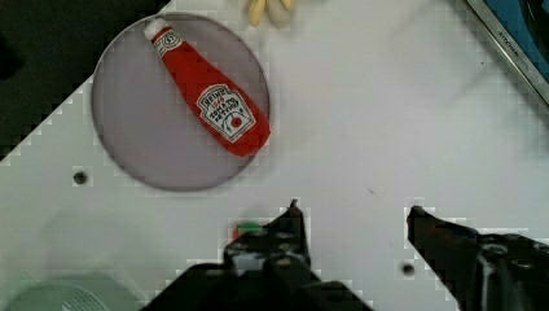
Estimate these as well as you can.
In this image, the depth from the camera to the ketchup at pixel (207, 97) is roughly 46.6 cm.
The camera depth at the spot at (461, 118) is 54.8 cm.
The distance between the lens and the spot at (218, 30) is 53.3 cm.
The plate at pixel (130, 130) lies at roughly 51.6 cm from the camera.
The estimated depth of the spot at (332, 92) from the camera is 54.4 cm.
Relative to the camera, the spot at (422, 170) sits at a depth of 54.3 cm.
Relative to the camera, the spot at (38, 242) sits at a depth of 52.5 cm.
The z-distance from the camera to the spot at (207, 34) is 53.2 cm.
